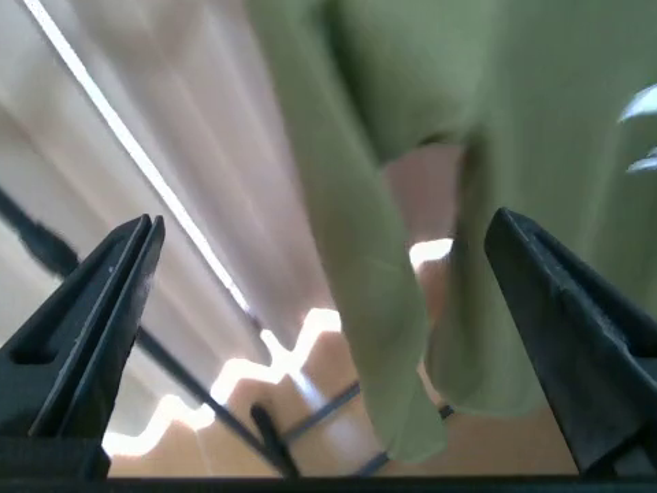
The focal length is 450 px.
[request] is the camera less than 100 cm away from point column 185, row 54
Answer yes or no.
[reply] yes
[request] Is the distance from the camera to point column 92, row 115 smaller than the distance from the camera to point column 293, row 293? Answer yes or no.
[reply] yes
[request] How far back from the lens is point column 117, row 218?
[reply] 65.4 cm
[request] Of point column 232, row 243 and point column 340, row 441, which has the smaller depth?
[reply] point column 232, row 243
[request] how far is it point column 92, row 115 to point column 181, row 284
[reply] 34.0 cm
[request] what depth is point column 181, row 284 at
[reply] 78.8 cm
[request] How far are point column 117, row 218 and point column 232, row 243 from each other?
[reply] 20.1 cm
